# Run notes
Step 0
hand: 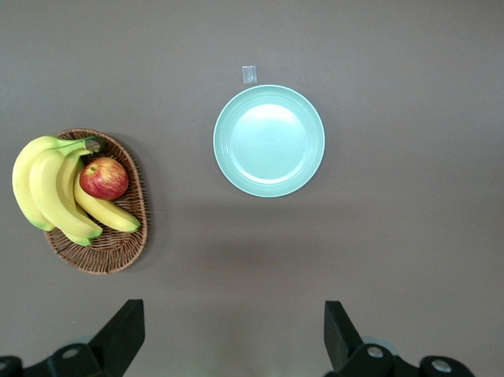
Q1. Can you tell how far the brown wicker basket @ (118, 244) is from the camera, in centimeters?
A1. 60.3cm.

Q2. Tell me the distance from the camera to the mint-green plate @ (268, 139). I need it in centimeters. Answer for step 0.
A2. 55.6cm.

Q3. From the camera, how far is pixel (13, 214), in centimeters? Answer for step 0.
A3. 61.0cm.

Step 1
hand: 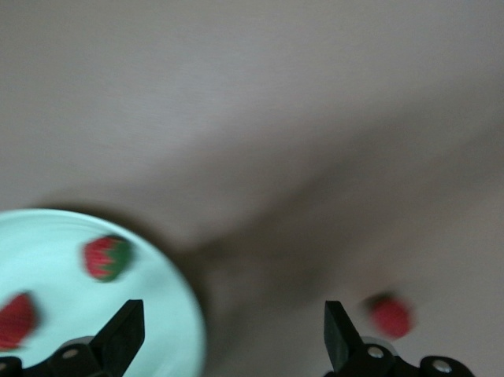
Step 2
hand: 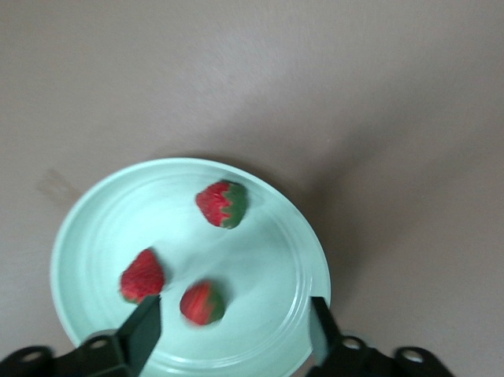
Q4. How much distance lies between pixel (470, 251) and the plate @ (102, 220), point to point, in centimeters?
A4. 27.3cm.

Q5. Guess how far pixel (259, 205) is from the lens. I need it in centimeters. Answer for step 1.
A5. 23.0cm.

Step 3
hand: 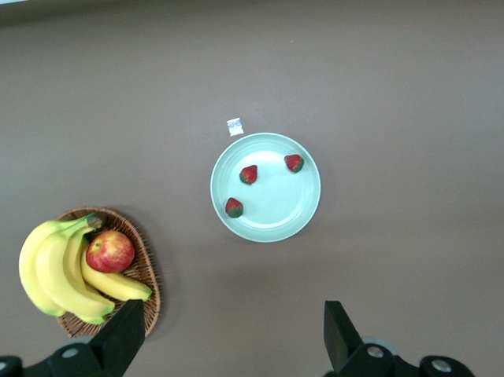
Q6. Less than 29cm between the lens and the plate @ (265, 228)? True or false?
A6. False.

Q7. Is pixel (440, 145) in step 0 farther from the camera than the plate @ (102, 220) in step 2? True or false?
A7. True.

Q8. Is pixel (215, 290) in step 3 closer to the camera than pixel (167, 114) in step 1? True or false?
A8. False.

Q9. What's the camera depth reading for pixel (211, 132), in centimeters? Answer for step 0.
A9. 56.2cm.

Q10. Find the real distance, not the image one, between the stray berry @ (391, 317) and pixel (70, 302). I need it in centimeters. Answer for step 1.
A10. 24.9cm.

